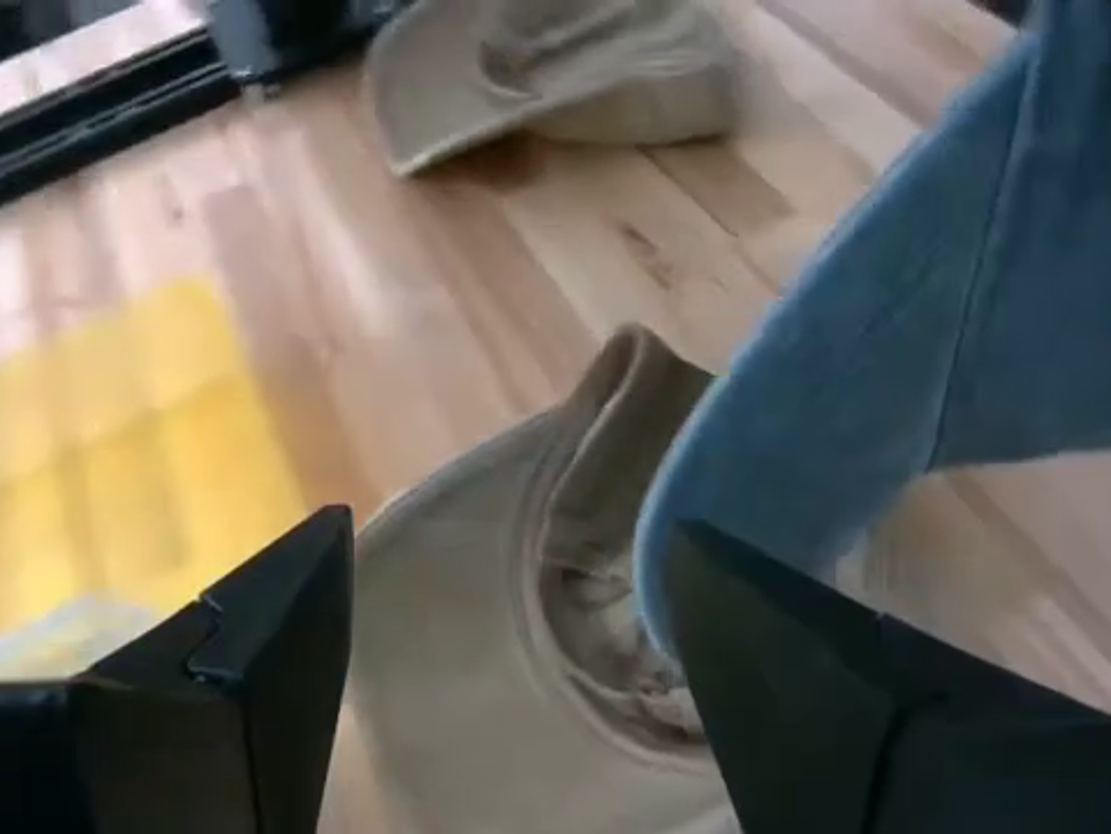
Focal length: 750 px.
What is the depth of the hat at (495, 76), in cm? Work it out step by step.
Actual size ≈ 23.1 cm
Endpoints: (368, 92), (731, 49)
Apparent size = √((731 − 368)² + (92 − 49)²) = 366 px
Depth = focal length × actual size / apparent size = 750 × 23.1 / 366 = 47.3 cm
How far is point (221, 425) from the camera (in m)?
0.402
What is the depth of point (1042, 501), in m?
0.308
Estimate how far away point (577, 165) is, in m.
0.454
